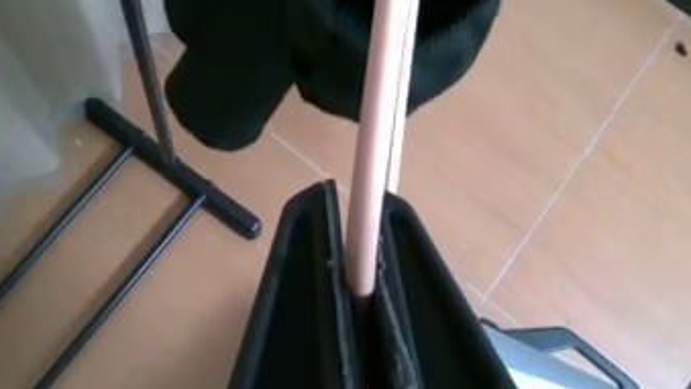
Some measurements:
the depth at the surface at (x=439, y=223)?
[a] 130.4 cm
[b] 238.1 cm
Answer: a
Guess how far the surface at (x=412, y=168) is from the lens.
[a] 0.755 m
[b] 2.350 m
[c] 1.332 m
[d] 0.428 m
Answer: c
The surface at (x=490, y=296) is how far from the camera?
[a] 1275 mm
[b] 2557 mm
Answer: a
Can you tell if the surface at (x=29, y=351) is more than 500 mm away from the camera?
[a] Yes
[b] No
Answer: a
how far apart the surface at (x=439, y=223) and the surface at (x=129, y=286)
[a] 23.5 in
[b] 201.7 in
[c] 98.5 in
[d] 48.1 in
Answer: a
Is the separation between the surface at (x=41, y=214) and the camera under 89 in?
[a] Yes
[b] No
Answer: a
